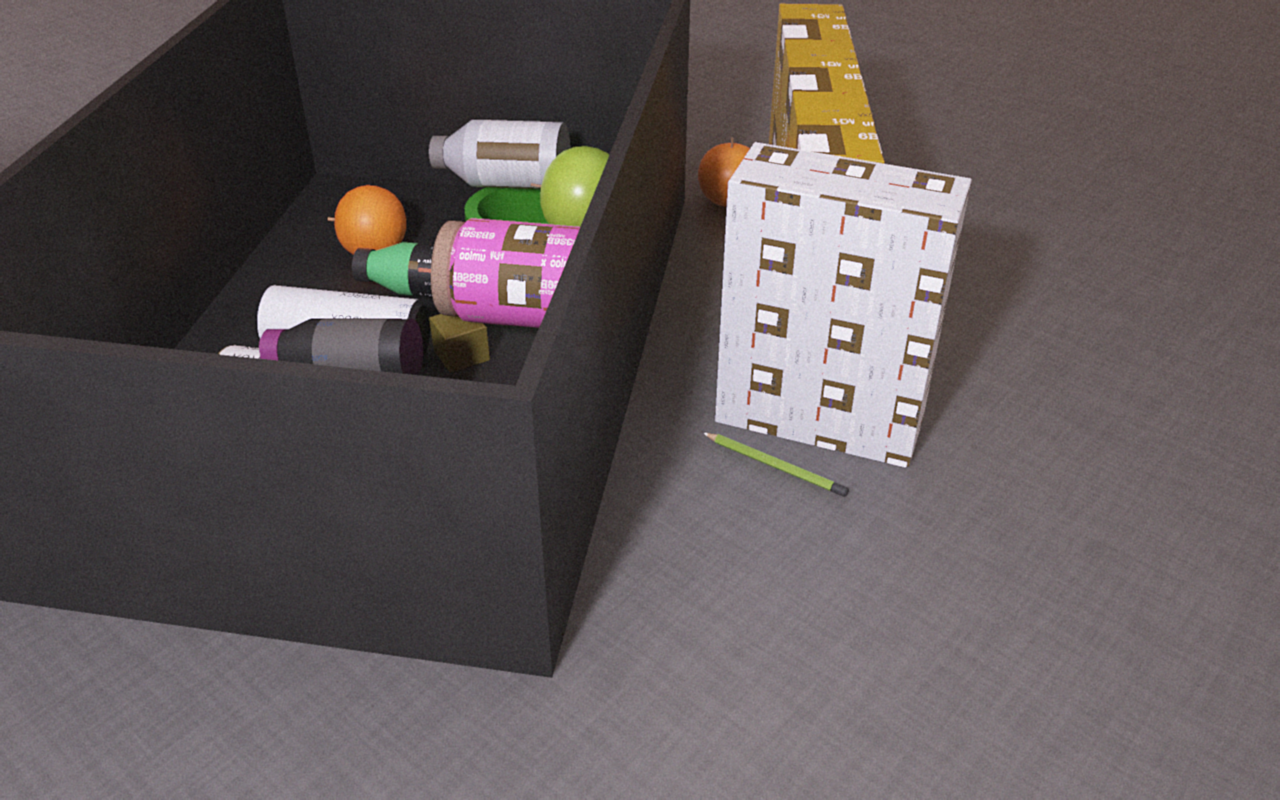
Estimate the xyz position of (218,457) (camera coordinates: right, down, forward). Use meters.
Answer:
(-0.233, 0.032, 0.634)

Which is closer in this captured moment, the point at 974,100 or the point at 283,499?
the point at 283,499

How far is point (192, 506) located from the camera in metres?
0.664

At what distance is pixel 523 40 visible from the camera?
1077mm

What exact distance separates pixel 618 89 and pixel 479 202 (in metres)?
0.173

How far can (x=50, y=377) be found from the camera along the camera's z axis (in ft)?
2.022

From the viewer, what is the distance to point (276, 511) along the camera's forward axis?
0.654m

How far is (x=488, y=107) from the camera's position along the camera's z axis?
112.7 cm

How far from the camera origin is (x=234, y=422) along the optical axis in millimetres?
614

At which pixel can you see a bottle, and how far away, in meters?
(500, 152), 1.040 meters

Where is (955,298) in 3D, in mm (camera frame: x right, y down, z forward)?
(284, -91, 1032)

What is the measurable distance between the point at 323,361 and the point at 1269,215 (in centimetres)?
93.3

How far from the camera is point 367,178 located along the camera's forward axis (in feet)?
3.934

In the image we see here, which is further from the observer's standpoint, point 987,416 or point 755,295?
point 987,416

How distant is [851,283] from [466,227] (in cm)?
30.6

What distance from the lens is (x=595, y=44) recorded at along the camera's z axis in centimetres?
106.8

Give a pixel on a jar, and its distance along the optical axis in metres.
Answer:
(498, 270), 0.876 metres

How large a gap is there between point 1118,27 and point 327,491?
132.7cm

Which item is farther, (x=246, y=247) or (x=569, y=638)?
(x=246, y=247)
